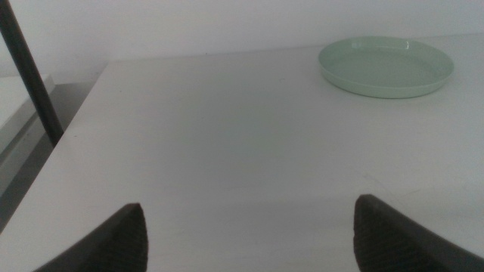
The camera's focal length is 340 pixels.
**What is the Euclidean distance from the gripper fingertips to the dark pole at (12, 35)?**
35.8 centimetres

